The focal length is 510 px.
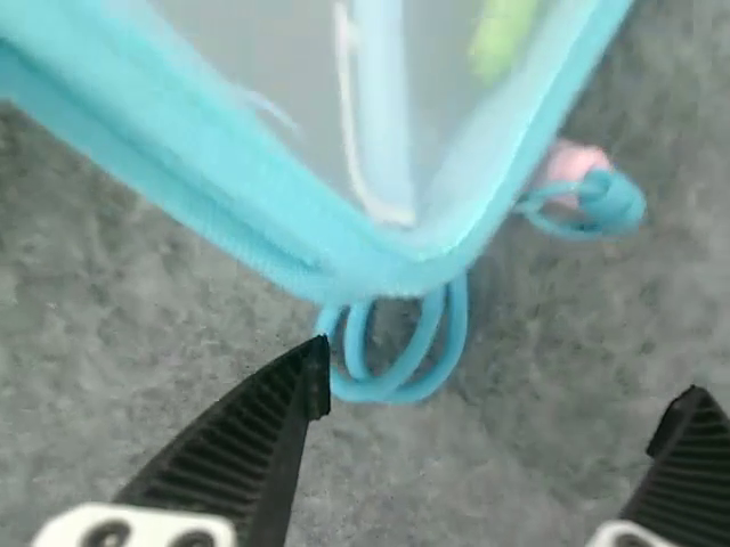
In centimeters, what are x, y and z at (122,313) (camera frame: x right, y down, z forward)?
(-7.6, 1.2, 15.6)

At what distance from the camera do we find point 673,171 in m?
0.164

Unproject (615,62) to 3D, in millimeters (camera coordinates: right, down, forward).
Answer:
(73, -64, 157)

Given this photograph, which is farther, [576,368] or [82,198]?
[576,368]

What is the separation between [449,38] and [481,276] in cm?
7.4

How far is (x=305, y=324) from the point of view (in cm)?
16.1

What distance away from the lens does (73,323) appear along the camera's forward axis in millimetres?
155

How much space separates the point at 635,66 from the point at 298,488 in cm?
17.1

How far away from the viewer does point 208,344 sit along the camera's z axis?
0.523ft

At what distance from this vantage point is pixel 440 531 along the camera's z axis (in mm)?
177

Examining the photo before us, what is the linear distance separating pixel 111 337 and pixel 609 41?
0.575 feet

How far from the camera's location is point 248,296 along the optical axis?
0.518 ft

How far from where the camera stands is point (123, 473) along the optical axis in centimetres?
16.4

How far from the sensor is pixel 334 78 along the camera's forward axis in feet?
0.502

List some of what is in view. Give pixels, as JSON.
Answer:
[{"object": "pink bead", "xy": [570, 170]}]

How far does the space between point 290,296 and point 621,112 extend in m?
0.117

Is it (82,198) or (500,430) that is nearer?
(82,198)
